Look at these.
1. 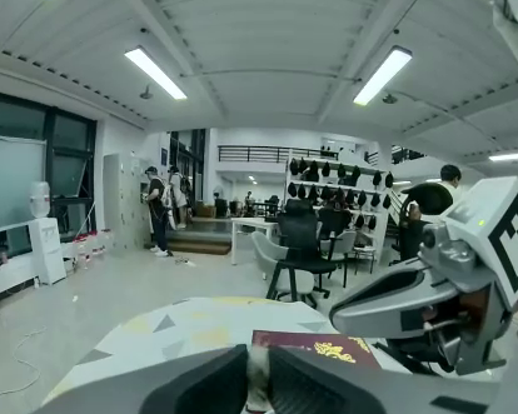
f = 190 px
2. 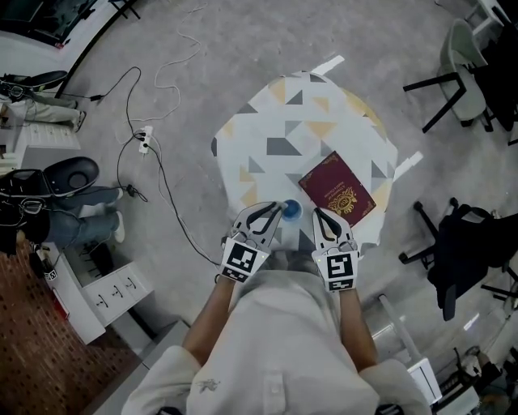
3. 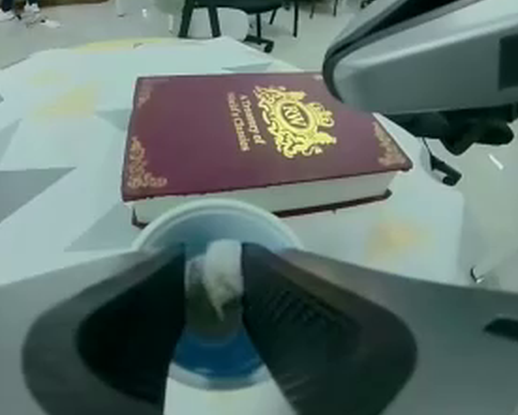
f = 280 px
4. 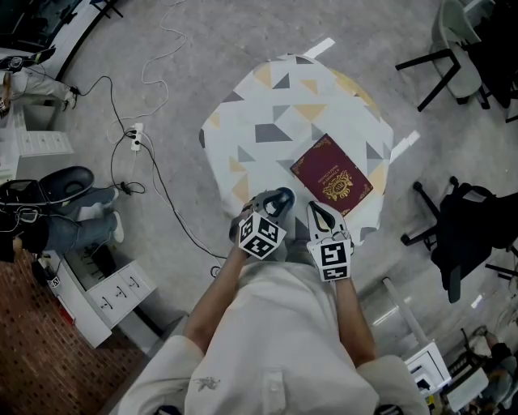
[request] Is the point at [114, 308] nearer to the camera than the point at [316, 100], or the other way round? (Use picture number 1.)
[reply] point at [114, 308]
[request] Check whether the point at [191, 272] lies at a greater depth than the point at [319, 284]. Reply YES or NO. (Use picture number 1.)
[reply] YES.
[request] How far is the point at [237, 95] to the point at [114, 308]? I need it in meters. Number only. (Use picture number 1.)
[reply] 3.62
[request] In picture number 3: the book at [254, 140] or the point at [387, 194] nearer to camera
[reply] book at [254, 140]
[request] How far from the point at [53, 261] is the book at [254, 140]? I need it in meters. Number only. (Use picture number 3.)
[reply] 0.17
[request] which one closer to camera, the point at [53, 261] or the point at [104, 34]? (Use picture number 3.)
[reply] point at [53, 261]
